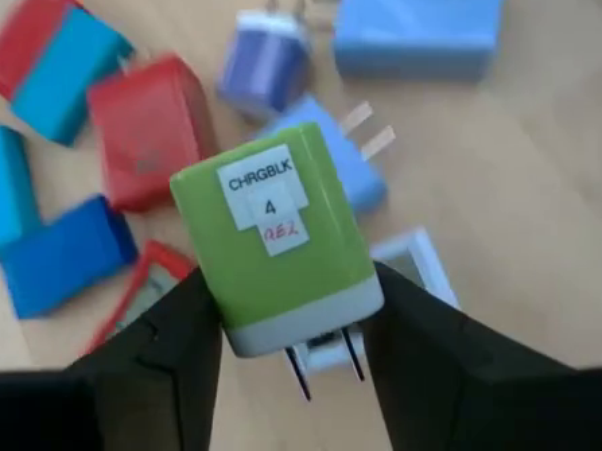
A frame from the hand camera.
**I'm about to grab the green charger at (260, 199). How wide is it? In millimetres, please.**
Something like 29 mm.

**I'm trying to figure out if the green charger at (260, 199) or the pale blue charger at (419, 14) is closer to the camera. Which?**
Going with the green charger.

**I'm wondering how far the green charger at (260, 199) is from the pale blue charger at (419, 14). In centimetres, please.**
Just about 11.5 cm.

